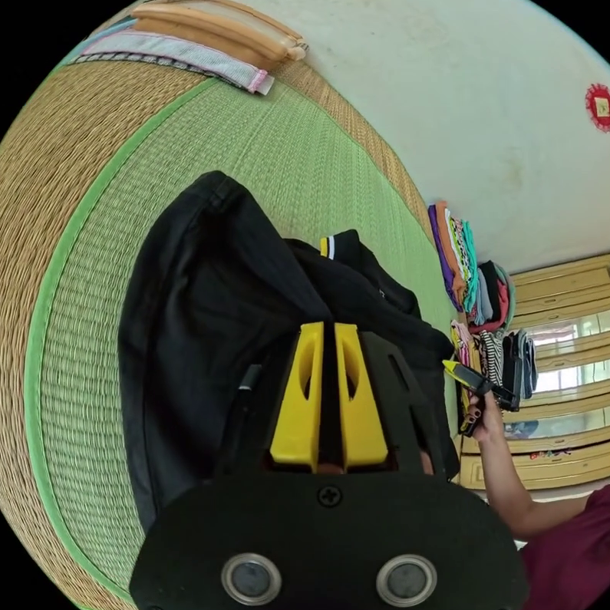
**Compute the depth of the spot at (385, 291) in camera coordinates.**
39.2 cm

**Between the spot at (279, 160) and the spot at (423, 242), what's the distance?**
71.0 cm

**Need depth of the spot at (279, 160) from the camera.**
28.4 cm

